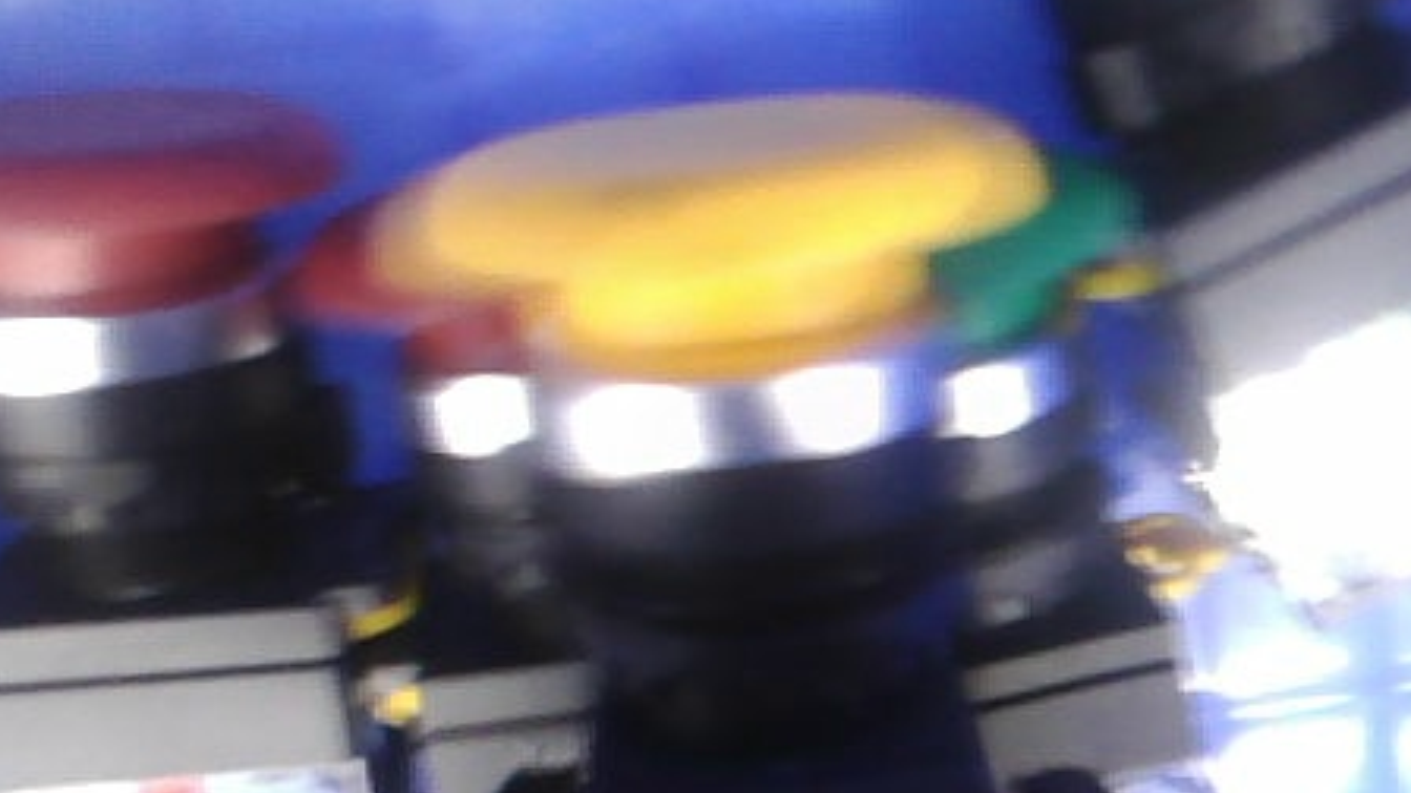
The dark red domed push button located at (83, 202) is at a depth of eleven centimetres.
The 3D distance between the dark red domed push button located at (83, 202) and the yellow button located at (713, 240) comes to five centimetres.
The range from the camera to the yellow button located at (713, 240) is nine centimetres.
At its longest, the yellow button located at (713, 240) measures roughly five centimetres.
